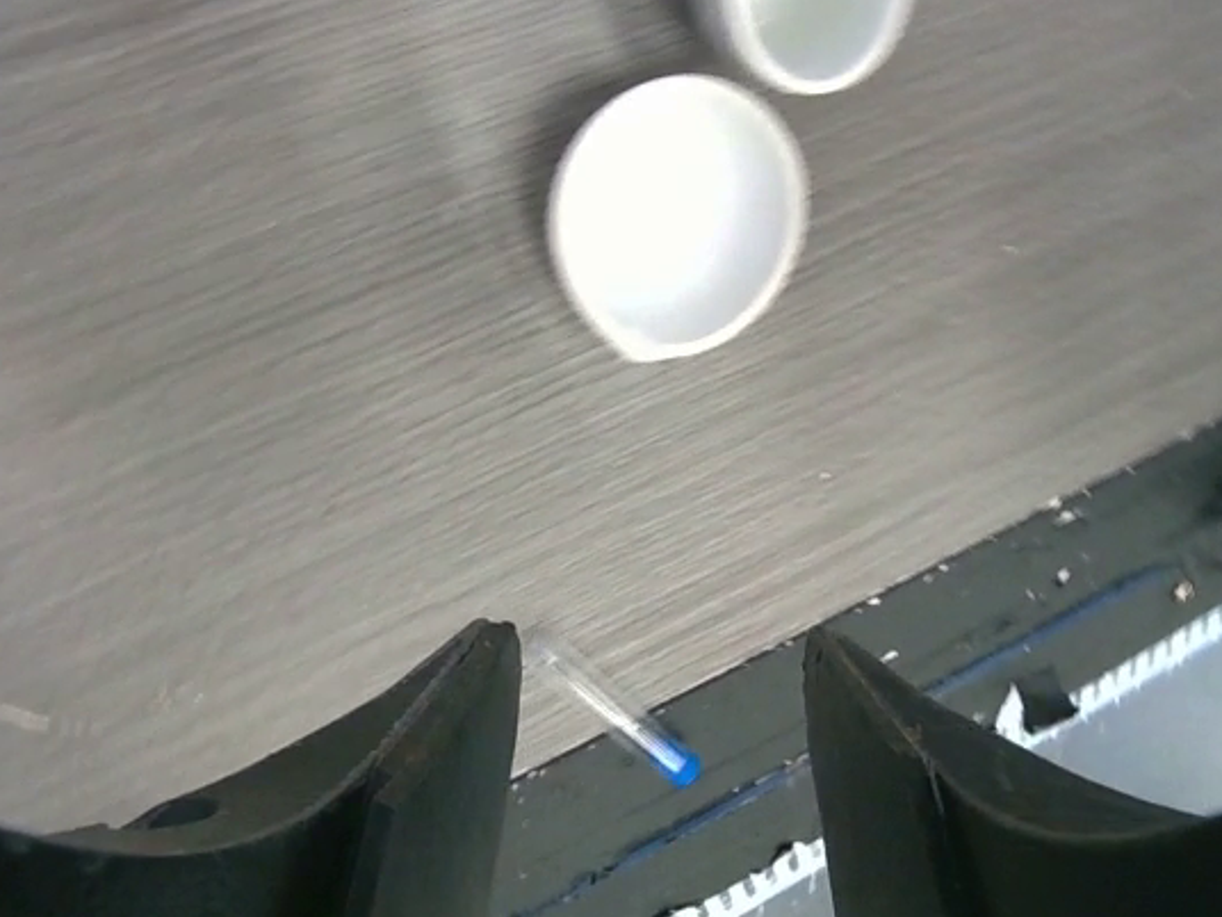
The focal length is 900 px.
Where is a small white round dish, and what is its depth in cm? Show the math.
Pixel: (680, 197)
Endpoints: (579, 314), (777, 116)
Apparent size = sqrt((777 - 579)**2 + (314 - 116)**2) = 280 px
Real size ~ 6.7 cm
Depth = focal length * real size / apparent size = 900 * 6.7 / 280 = 21.5 cm
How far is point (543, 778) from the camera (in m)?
0.30
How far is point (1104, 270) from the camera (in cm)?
30.6
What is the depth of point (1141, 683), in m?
0.43
